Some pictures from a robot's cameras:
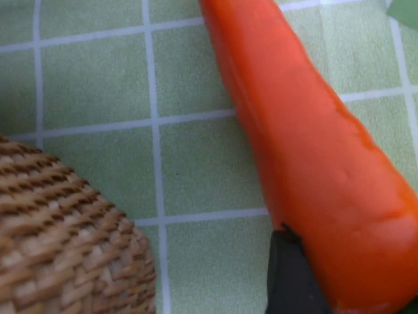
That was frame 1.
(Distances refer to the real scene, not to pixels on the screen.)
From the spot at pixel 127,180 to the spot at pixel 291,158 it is 7 cm.
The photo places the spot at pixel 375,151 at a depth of 10 cm.
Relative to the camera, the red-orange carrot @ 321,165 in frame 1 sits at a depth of 10 cm.
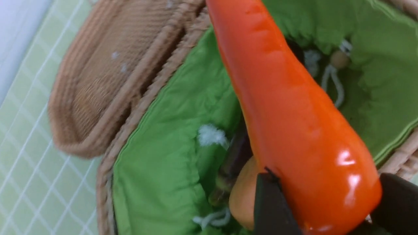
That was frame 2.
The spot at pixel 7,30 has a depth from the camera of 41 cm.
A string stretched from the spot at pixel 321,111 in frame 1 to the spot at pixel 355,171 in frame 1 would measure 2 cm.
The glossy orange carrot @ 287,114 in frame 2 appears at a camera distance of 10 cm.
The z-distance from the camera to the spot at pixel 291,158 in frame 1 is 10 cm.
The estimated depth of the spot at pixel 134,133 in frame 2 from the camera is 22 cm.
